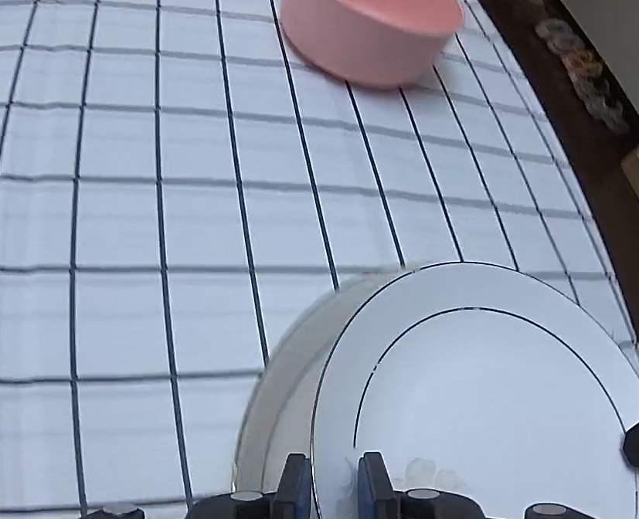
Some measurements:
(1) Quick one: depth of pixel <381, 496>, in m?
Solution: 0.109 meters
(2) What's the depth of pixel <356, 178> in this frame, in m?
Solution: 0.307 meters
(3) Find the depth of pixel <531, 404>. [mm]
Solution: 193 millimeters
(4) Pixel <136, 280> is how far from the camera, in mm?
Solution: 230 millimeters
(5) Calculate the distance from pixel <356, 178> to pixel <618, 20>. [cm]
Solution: 224.2 centimeters
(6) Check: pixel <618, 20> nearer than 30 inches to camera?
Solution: no
